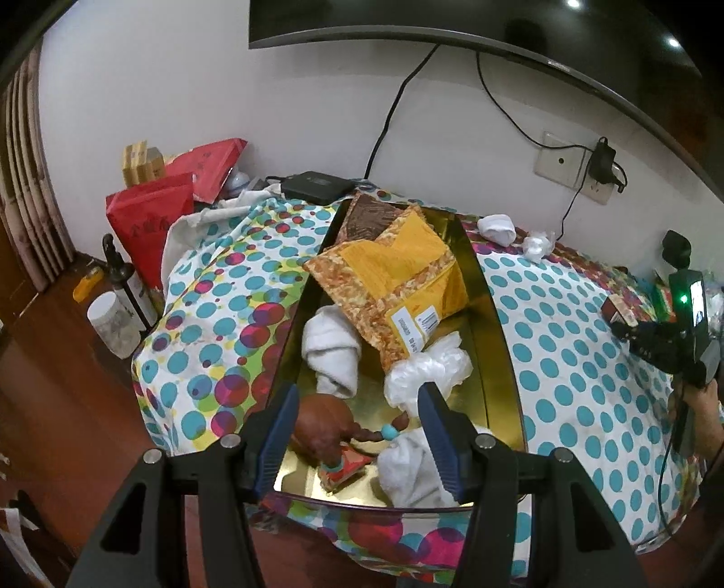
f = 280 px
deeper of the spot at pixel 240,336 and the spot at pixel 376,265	The spot at pixel 240,336
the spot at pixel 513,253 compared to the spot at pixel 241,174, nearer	The spot at pixel 513,253
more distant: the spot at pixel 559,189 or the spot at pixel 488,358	The spot at pixel 559,189
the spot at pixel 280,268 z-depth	32 cm
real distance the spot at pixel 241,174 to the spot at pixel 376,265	49 cm
